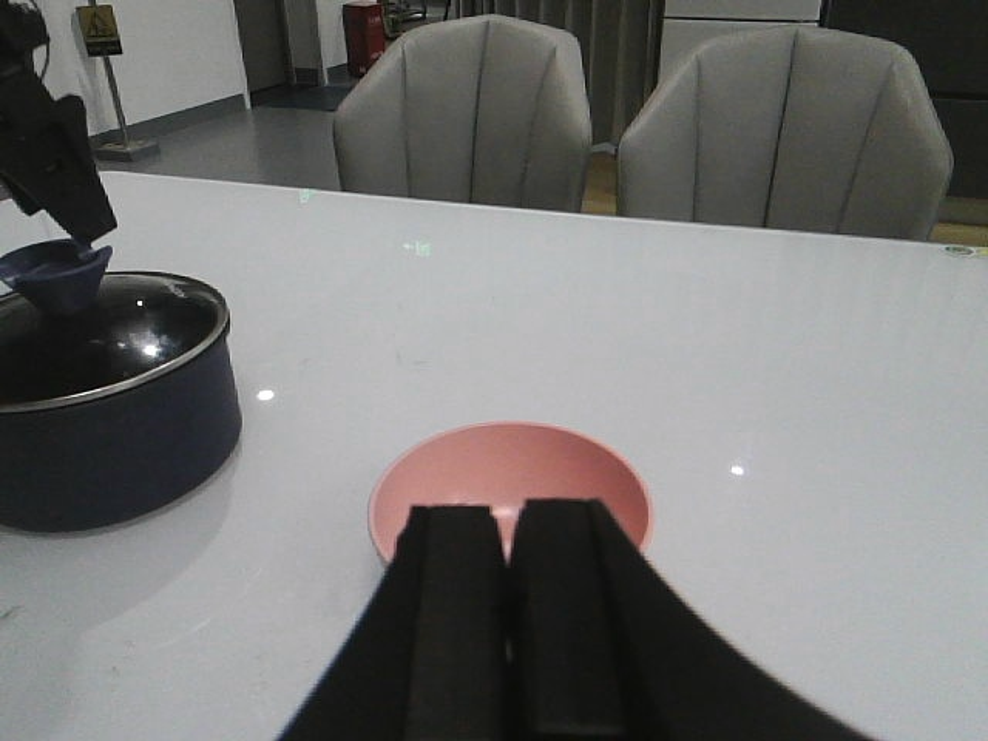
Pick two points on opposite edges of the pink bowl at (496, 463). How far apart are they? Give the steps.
Real span ~ 13.9 cm
Edge pixels: (372, 495), (640, 480)
Span in the image = sqrt((640 - 372)**2 + (495 - 480)**2) = 268 px
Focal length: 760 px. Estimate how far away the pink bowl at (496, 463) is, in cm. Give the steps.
Depth = focal length * real span / span in the image = 760 * 13.9 / 268 = 39.4 cm
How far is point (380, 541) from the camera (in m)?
0.361
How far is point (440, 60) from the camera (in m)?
1.396
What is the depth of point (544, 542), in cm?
10.6
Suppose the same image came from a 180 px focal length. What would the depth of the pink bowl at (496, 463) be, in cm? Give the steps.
Depth = focal length * real span / span in the image = 180 * 13.9 / 268 = 9.3 cm
